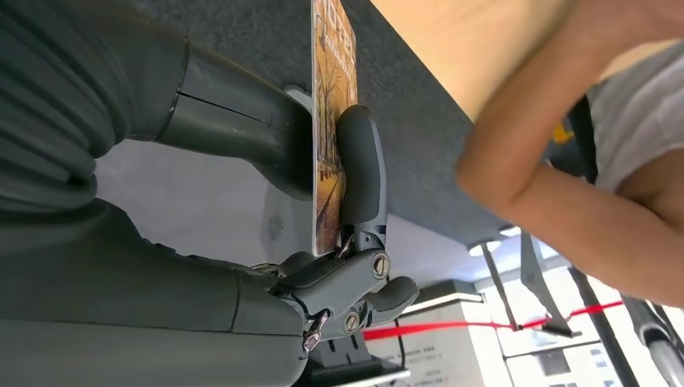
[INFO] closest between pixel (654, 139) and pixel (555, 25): pixel (555, 25)
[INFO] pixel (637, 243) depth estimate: 0.420 meters
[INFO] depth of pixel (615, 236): 0.423 meters
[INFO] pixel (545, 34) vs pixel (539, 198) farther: pixel (539, 198)
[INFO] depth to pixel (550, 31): 0.353 meters
